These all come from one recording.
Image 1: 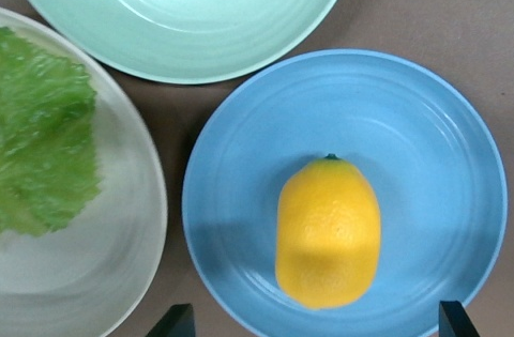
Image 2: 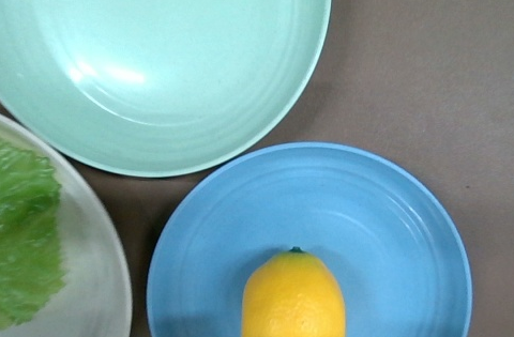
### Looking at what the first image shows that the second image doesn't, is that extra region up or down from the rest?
down

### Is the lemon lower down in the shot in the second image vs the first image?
yes

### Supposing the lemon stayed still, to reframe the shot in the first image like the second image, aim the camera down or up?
up

